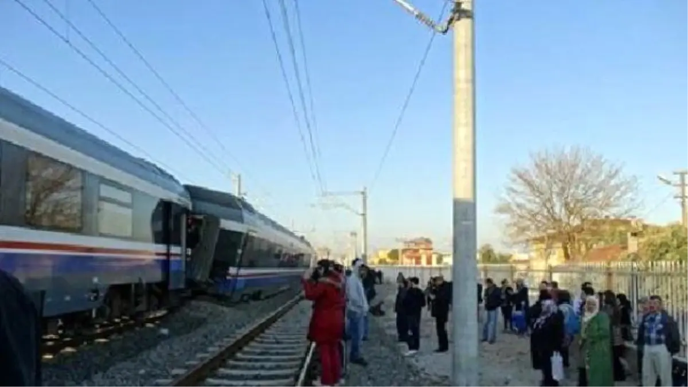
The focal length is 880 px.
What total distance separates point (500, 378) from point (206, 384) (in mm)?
5164

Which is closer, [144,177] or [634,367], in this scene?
[634,367]

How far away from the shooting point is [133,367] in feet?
43.5

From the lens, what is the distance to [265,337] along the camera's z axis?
19.6m

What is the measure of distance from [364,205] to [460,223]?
47361mm

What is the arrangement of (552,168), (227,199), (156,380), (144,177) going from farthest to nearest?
1. (552,168)
2. (227,199)
3. (144,177)
4. (156,380)

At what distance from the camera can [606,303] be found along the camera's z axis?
13.2 metres

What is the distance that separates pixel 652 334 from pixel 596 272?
7.59 m

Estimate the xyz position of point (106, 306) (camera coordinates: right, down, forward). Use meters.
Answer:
(-4.26, 2.02, 15.74)

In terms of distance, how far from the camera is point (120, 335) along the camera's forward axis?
17547 millimetres

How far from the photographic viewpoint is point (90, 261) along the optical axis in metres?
13.7

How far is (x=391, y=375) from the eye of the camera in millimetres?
13703

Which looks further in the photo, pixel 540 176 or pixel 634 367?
pixel 540 176

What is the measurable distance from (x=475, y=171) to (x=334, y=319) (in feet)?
8.24

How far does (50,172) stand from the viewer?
1195cm

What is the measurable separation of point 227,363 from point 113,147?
15.0 feet

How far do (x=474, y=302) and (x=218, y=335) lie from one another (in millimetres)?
10450

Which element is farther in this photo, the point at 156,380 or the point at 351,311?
the point at 351,311

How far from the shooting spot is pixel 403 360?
16.2 m

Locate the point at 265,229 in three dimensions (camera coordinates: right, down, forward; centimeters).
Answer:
(-306, 140, 3412)

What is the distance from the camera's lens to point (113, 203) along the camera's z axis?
15.0 m

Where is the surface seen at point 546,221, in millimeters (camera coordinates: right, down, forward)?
(11998, 1668, 52156)

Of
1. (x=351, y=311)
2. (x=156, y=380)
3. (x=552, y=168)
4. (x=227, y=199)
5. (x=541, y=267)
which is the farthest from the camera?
(x=552, y=168)
